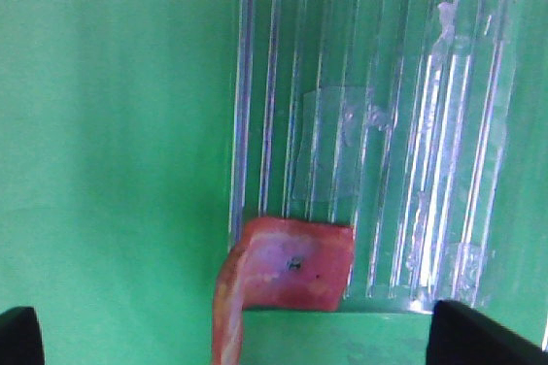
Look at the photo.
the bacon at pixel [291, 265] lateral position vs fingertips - right by 2.8 cm
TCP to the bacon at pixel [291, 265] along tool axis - 10.1 cm
